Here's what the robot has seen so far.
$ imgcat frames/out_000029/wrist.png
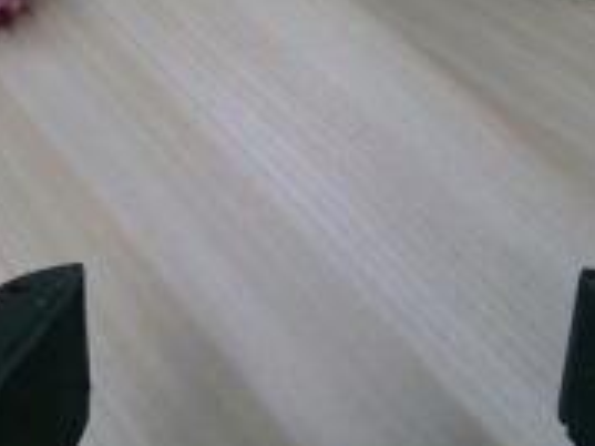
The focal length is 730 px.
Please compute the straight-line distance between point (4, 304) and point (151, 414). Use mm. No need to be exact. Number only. 56
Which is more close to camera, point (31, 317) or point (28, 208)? point (31, 317)
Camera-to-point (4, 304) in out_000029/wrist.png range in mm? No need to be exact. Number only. 80
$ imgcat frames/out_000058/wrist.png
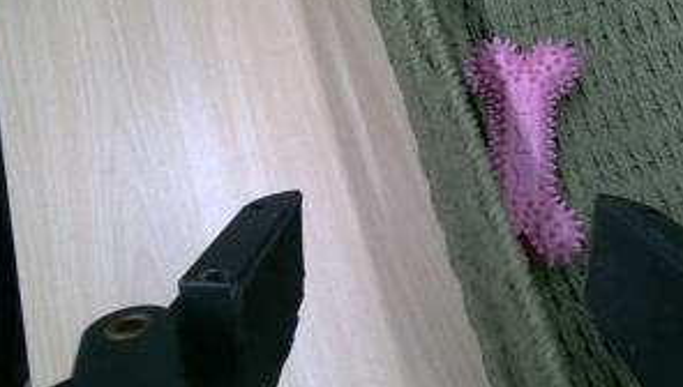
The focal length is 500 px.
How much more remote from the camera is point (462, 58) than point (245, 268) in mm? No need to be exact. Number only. 207
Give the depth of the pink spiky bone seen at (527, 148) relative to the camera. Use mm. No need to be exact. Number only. 233
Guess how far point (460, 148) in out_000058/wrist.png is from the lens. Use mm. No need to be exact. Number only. 160
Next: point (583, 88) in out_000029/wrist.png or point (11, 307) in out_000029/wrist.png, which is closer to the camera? point (11, 307) in out_000029/wrist.png
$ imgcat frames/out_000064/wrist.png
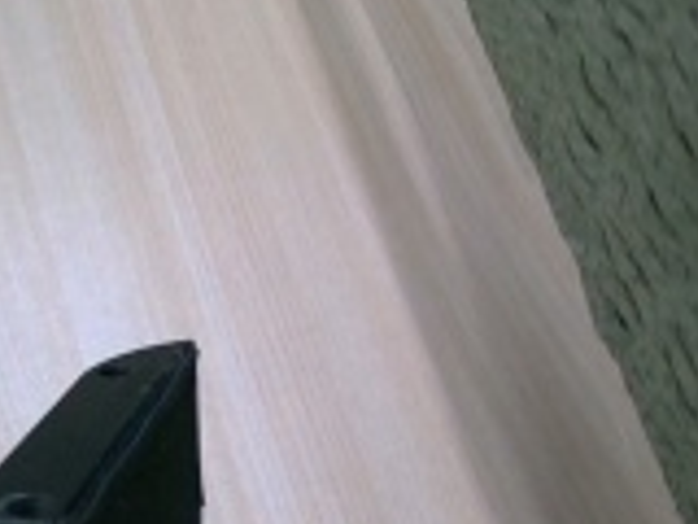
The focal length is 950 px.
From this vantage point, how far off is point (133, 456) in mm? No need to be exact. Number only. 79
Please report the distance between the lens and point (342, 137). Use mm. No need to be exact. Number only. 258
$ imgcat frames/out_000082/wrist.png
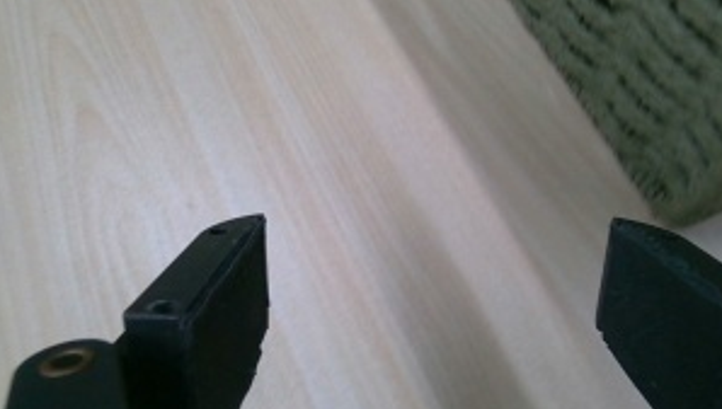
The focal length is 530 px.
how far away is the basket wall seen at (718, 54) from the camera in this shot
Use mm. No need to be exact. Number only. 106
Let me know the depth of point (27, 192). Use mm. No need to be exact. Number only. 203
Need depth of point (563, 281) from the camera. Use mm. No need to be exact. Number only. 158
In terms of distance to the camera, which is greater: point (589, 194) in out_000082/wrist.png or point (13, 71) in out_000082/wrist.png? point (13, 71) in out_000082/wrist.png
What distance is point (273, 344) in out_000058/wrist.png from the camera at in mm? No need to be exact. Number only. 84
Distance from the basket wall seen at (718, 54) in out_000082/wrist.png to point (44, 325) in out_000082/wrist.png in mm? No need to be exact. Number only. 212
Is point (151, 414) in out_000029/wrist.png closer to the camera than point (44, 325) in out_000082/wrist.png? Yep.
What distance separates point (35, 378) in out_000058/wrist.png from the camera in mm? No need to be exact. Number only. 280
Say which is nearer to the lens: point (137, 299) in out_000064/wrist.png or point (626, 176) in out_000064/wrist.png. point (626, 176) in out_000064/wrist.png
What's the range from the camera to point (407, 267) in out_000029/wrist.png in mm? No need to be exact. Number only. 143
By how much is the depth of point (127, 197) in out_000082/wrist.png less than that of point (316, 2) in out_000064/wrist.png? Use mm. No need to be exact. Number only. 79
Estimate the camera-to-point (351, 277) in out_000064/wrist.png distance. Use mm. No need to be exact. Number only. 243
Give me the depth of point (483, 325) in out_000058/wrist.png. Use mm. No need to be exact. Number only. 221
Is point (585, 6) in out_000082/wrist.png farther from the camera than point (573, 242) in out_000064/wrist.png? Nope.
